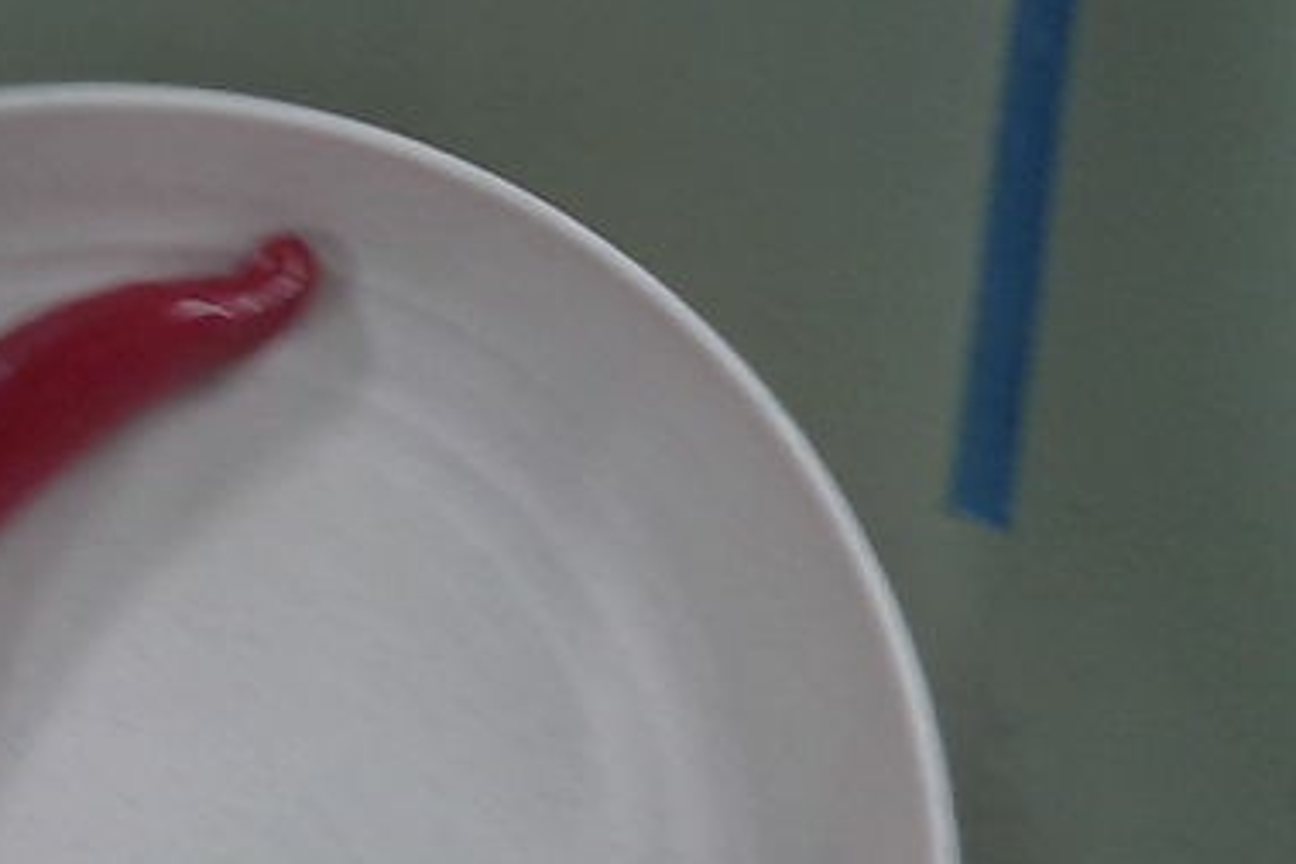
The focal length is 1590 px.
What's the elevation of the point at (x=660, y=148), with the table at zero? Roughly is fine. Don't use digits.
Zero millimetres.

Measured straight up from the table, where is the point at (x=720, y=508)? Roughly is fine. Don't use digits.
Twenty millimetres.

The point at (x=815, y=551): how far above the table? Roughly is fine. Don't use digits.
Twenty-five millimetres.

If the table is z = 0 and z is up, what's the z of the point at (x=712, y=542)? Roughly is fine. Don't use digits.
Eighteen millimetres.

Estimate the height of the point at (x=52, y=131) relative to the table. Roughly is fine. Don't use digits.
Thirty-two millimetres.

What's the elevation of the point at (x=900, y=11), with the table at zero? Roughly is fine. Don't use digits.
Zero millimetres.

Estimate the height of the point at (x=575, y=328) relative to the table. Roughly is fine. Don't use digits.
Twenty-one millimetres.

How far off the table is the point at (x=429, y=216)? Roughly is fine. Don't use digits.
Twenty-four millimetres.

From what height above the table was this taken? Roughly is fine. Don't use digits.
Two hundred thirty-four millimetres.

